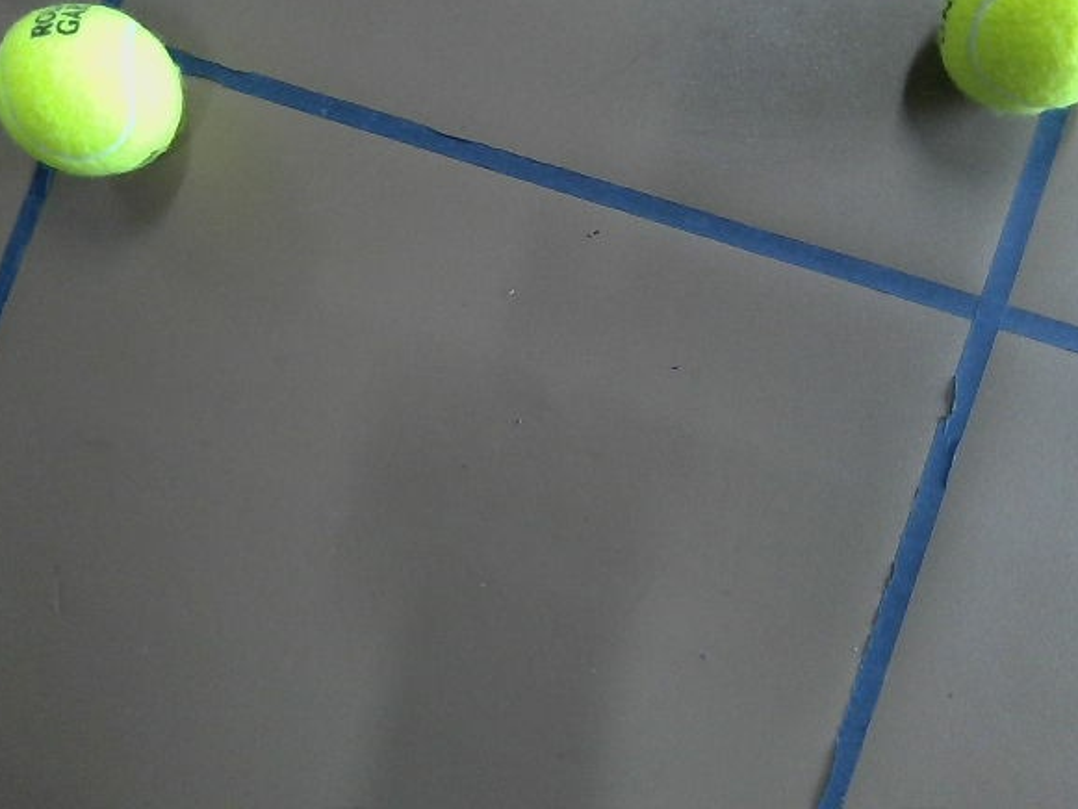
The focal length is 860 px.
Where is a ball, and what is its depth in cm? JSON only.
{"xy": [88, 89], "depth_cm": 32.2}
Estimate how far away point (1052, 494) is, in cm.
33.2
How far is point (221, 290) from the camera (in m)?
0.372
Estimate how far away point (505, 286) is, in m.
0.360
